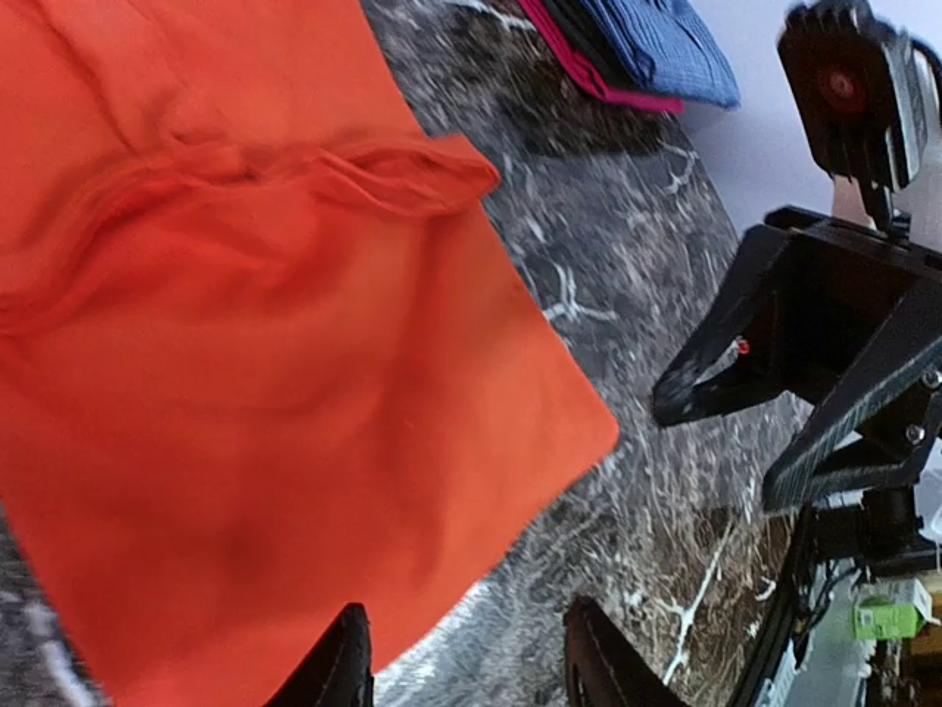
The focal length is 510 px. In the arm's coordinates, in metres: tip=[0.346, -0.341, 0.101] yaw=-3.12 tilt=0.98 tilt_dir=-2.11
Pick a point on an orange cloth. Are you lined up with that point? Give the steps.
Orange cloth: at (292, 396)
Going straight down, the gripper lands at: (331, 591)
Offset right in the picture: about -0.017 m
Offset up in the picture: about 0.061 m
Picture right, in the arm's axes = (cos(yaw), sin(yaw)) = (cos(-3.12), sin(-3.12)) = (-1.000, -0.022)
Picture up, in the arm's axes = (-sin(yaw), cos(yaw)) = (0.022, -1.000)
Move = offset right * picture right + offset up * picture up = -0.017 * (-1.000, -0.022) + 0.061 * (0.022, -1.000) = (0.018, -0.061) m
Goal = tip + move = (0.346, -0.341) + (0.018, -0.061) = (0.364, -0.402) m
Length of the move = sqrt(0.018^2 + (-0.061)^2) = 0.064 m
Lined up (within 0.02 m)? 0.064 >= 0.02, so no
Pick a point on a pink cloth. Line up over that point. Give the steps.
Pink cloth: at (580, 69)
Going straight down, the gripper lands at: (331, 591)
Offset right in the picture: about 0.175 m
Offset up in the picture: about 0.369 m
Picture right, in the arm's axes = (cos(yaw), sin(yaw)) = (cos(-3.12), sin(-3.12)) = (-1.000, -0.022)
Picture up, in the arm's axes = (-sin(yaw), cos(yaw)) = (0.022, -1.000)
Move = offset right * picture right + offset up * picture up = 0.175 * (-1.000, -0.022) + 0.369 * (0.022, -1.000) = (-0.167, -0.373) m
Goal = tip + move = (0.346, -0.341) + (-0.167, -0.373) = (0.179, -0.714) m
Length of the move = sqrt((-0.167)^2 + (-0.373)^2) = 0.409 m
Lined up already (within 0.02 m)? 0.409 >= 0.02, so no
